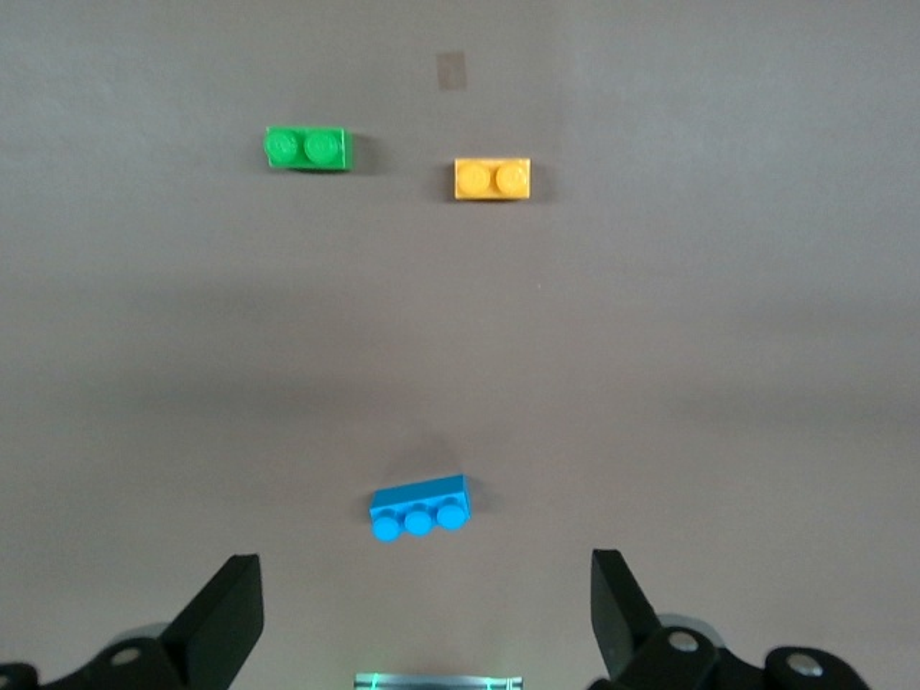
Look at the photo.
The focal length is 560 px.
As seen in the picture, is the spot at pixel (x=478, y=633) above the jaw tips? No
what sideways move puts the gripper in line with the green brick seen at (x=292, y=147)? Left: 0.127 m
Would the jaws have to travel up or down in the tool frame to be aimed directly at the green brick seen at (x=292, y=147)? Up
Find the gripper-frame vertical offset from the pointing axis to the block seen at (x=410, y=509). Down: 0.124 m
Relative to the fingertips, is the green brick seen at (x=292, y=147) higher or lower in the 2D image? Higher
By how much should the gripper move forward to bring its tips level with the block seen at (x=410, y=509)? Around 0.367 m
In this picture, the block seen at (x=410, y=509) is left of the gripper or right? Left
